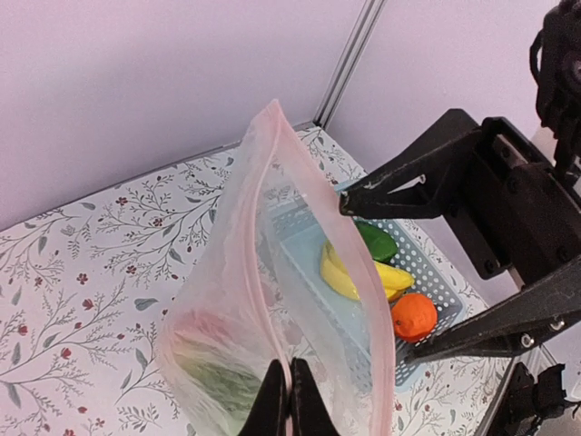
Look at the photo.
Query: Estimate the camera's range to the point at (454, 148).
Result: 0.129 m
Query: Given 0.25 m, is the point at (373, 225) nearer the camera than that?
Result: no
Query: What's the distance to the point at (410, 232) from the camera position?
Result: 0.616 m
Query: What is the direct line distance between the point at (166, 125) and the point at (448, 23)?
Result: 0.558 m
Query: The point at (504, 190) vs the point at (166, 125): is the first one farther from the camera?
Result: no
